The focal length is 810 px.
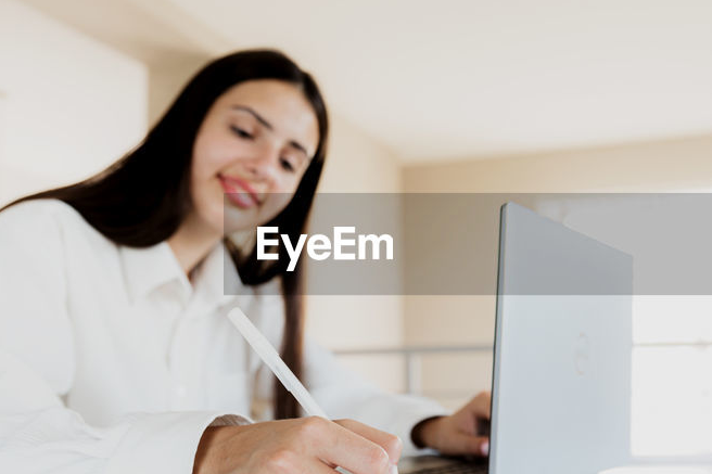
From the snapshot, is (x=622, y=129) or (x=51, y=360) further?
(x=622, y=129)

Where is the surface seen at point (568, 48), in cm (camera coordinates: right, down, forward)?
(98, -87, 365)

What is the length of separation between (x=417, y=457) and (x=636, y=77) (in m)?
3.48

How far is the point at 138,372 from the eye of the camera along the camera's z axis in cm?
106

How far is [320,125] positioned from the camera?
54.6 inches

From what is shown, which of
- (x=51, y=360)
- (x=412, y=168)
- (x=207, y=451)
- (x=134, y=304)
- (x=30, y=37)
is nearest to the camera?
(x=207, y=451)

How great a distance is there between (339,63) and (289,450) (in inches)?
138

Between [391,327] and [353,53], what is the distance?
2.26 m

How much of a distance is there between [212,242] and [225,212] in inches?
2.8

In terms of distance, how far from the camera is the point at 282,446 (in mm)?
541

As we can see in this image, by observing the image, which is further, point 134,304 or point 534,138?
point 534,138

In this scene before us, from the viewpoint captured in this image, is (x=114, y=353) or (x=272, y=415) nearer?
(x=114, y=353)

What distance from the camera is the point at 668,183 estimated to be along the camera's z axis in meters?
5.01

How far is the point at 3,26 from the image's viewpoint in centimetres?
297

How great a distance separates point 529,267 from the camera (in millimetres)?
621

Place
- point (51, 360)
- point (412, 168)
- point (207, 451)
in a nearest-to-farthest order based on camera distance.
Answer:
point (207, 451) < point (51, 360) < point (412, 168)

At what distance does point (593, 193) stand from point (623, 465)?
455 cm

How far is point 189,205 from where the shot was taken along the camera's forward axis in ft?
4.03

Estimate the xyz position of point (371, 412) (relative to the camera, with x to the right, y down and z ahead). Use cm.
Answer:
(2, 25, 113)

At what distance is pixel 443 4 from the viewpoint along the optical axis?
10.7 ft

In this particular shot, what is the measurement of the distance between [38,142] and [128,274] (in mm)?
3088

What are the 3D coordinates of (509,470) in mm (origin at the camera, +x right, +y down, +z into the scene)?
(123, 186, 635)

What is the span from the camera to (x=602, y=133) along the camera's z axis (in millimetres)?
4958
